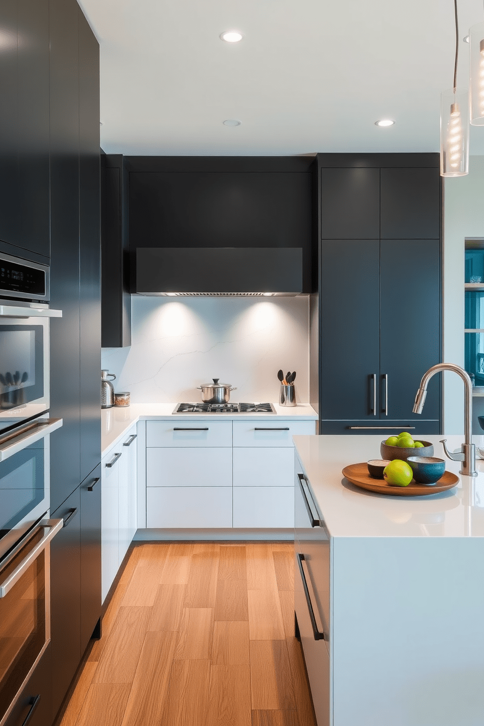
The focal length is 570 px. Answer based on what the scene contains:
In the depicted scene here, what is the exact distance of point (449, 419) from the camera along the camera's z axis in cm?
400

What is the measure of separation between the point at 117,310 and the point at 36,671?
2592 millimetres

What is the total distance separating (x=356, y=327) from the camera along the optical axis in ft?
12.9

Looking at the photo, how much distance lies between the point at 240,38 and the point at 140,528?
2996 millimetres

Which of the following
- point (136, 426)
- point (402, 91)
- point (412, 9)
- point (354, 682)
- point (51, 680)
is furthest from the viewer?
point (136, 426)

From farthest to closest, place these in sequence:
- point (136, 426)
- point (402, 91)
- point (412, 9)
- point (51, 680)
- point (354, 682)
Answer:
point (136, 426) > point (402, 91) > point (412, 9) > point (51, 680) > point (354, 682)

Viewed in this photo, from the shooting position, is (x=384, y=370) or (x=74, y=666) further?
(x=384, y=370)

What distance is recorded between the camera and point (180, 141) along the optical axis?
3.72 metres

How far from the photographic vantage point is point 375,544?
1.39 meters

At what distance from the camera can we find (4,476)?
1.43 meters

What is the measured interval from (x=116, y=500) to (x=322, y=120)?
8.21ft

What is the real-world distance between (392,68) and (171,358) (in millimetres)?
2533

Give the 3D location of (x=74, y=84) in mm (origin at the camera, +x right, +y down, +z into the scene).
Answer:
(-626, -1039, 2120)

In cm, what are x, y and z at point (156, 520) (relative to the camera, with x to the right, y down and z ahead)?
(-59, 108, 389)

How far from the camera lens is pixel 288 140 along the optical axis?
3.73 metres

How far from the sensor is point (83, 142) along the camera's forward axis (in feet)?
7.51

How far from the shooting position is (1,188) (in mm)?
1411

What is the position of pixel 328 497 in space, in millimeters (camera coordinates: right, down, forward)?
(263, 410, 1727)

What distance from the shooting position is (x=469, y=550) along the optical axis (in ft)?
4.57

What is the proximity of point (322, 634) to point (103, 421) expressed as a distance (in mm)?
2338

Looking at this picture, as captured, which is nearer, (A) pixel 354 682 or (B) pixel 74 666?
(A) pixel 354 682

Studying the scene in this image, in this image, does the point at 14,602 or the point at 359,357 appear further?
the point at 359,357

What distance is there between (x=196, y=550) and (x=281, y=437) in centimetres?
96
